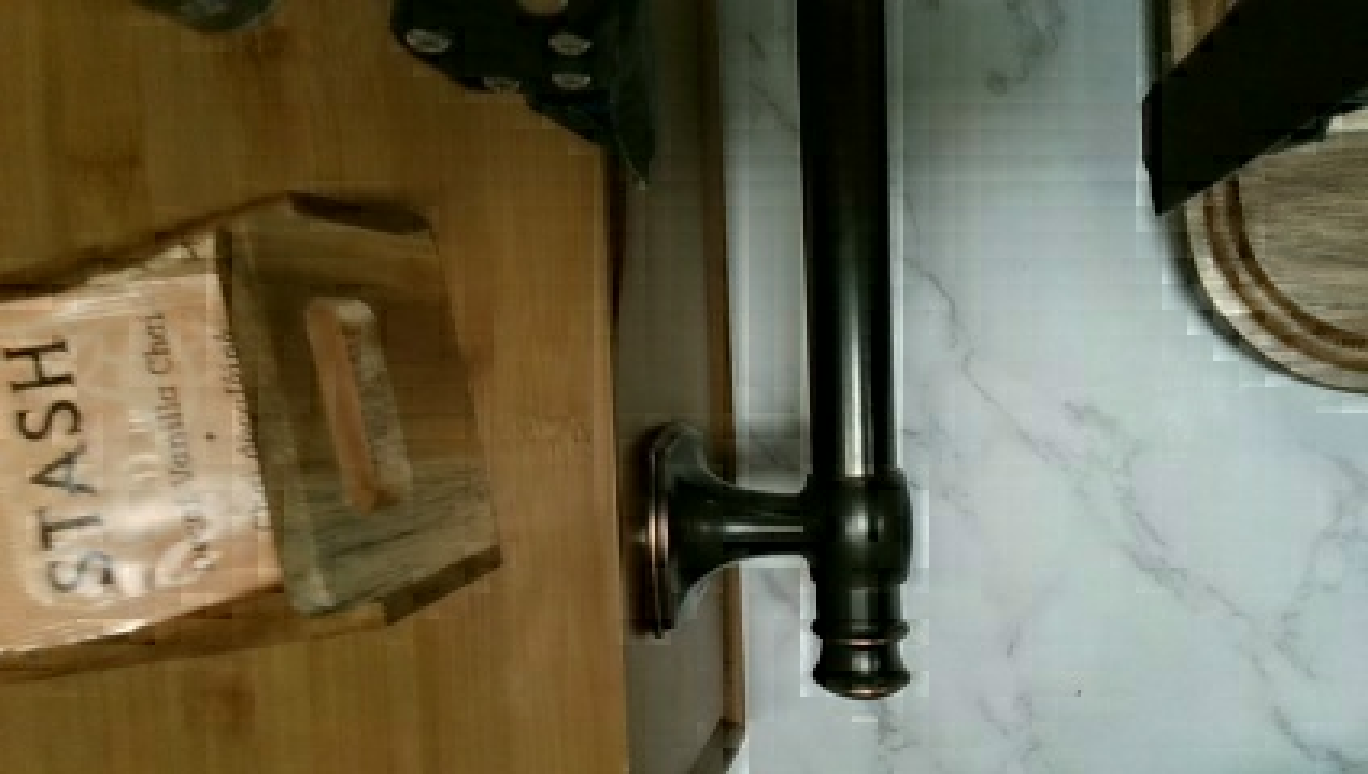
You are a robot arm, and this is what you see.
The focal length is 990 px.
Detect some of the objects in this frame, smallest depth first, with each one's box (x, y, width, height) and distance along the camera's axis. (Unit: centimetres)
wooden box: [0, 197, 500, 483], 16.3 cm
wooden tray: [0, 194, 500, 490], 18.2 cm
wooden tray: [1162, 0, 206, 390], 27.9 cm

